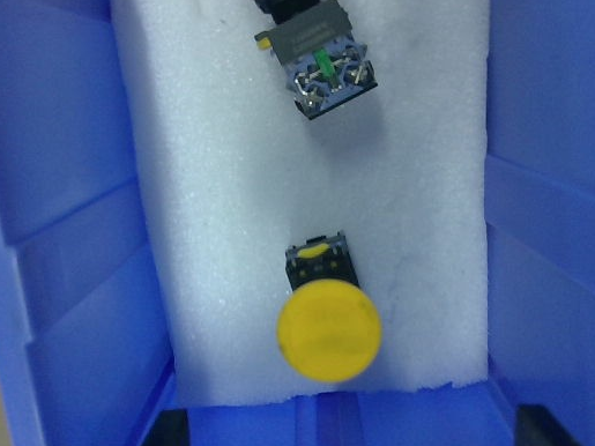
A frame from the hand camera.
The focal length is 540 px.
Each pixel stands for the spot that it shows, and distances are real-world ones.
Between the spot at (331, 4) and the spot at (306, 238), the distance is 11 cm.
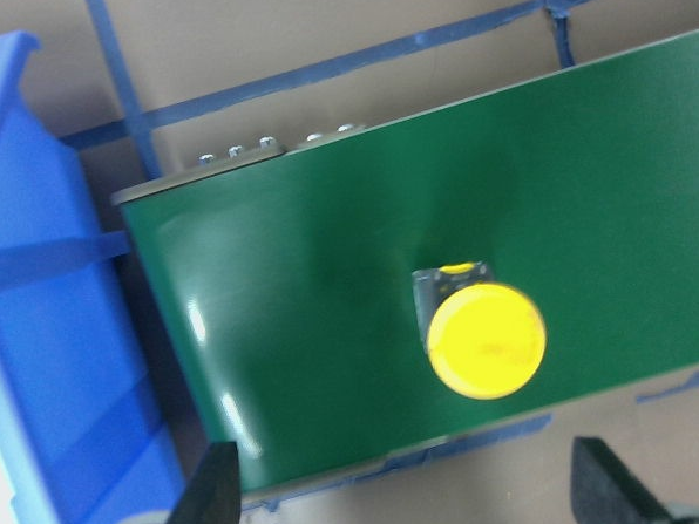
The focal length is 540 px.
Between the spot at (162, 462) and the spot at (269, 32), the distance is 25 cm.
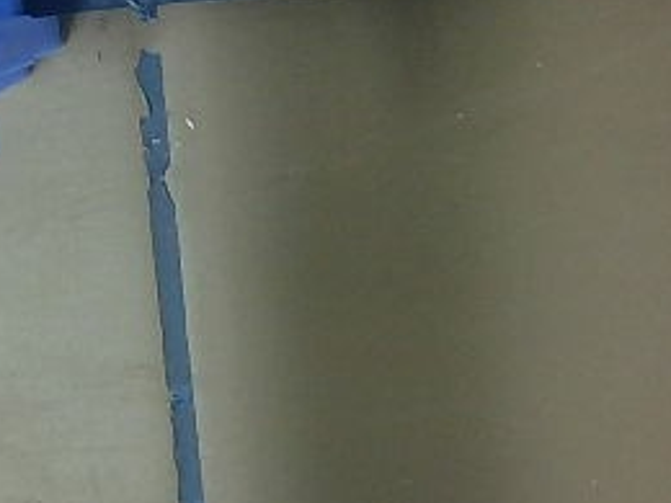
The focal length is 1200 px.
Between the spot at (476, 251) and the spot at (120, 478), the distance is 17 cm.
